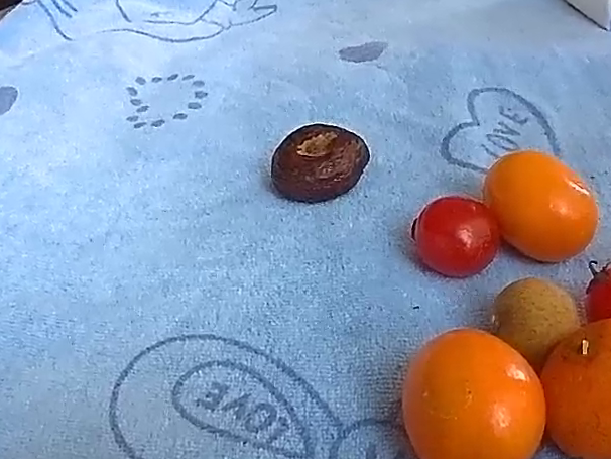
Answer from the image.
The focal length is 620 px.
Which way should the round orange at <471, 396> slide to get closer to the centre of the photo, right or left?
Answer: left
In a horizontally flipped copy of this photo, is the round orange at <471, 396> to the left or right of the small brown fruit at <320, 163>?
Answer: left
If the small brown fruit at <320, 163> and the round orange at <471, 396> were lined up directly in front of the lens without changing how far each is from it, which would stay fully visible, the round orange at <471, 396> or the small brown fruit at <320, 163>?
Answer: the round orange
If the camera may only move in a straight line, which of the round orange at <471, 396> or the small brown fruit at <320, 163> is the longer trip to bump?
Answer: the small brown fruit
